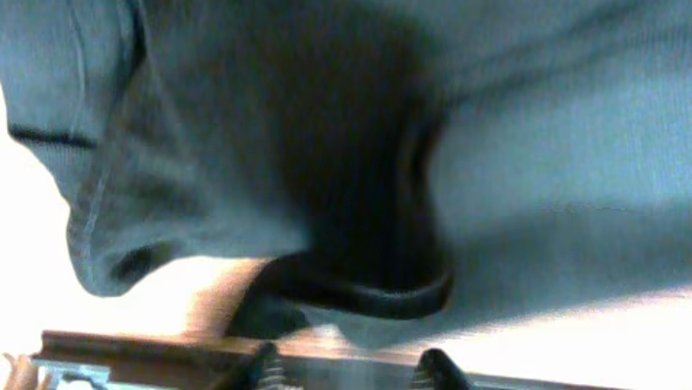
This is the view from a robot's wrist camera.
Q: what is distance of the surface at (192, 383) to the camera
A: Depth: 28.9 cm.
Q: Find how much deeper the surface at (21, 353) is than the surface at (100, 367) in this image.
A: 4.7 cm farther.
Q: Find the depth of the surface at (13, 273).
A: It's roughly 22.9 cm from the lens.
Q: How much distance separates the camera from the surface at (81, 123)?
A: Estimated at 11.8 cm.
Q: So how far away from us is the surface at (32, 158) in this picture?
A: It's 15.2 cm away.
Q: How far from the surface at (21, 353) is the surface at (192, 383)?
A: Straight line: 15.1 cm.
